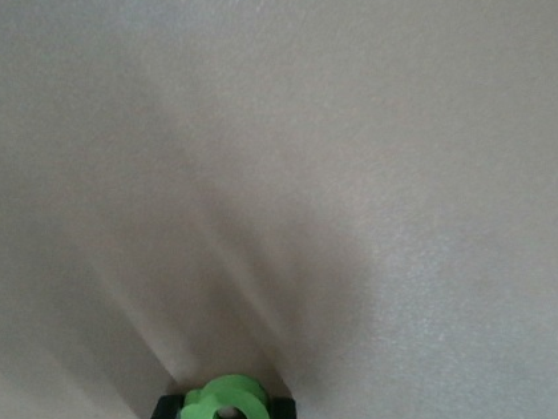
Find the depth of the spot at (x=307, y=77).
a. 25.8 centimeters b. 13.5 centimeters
b.
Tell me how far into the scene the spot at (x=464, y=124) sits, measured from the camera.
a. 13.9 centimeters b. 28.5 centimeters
a.
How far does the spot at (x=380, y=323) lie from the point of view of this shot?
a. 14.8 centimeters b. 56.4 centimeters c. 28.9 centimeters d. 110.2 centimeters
a.
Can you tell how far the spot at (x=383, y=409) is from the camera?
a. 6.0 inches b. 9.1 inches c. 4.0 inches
a.
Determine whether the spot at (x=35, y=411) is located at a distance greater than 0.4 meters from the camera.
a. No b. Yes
a.
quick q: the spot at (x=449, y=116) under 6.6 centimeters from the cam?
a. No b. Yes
a.
